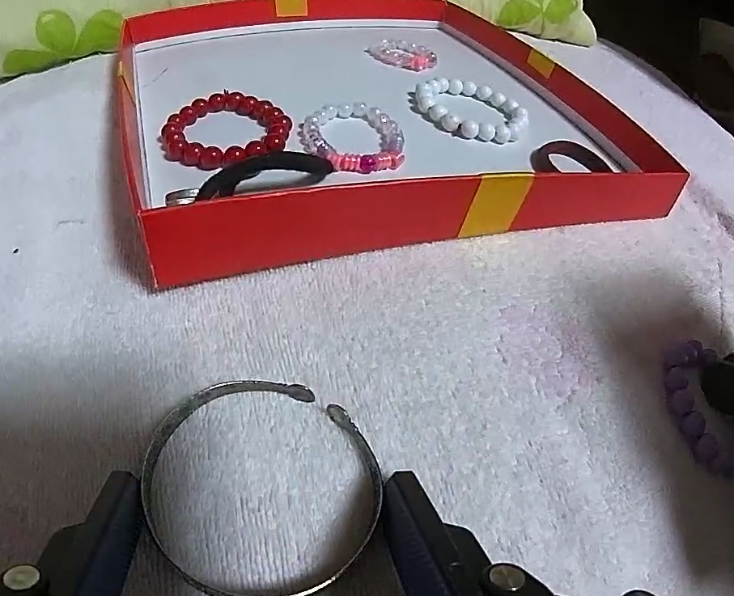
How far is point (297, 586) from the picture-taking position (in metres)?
0.103

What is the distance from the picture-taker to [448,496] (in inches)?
4.89

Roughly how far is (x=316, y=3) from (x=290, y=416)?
342 millimetres

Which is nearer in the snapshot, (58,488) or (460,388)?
(58,488)

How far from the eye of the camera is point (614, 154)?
0.270 m

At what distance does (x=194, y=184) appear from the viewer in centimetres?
19.1

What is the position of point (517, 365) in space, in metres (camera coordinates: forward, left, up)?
(0.156, -0.050, -0.020)

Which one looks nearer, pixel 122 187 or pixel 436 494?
pixel 436 494

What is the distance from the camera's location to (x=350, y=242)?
0.172m

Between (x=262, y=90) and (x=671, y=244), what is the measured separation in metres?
0.234

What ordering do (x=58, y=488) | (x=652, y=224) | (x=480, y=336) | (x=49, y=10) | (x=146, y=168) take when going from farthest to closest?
(x=49, y=10), (x=652, y=224), (x=146, y=168), (x=480, y=336), (x=58, y=488)

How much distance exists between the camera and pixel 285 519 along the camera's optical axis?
0.114m

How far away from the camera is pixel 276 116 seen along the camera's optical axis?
223 mm

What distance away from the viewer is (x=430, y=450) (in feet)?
0.435

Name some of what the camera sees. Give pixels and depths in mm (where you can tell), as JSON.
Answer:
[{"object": "silver open bangle", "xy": [234, 389]}, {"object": "purple bracelet", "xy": [687, 415]}, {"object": "red bead bracelet", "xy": [227, 132]}, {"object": "red box", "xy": [337, 240], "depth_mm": 169}]

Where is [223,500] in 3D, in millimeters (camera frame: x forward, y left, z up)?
(115, 35, -51)

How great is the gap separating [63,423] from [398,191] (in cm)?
12.7

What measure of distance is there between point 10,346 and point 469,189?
0.167m
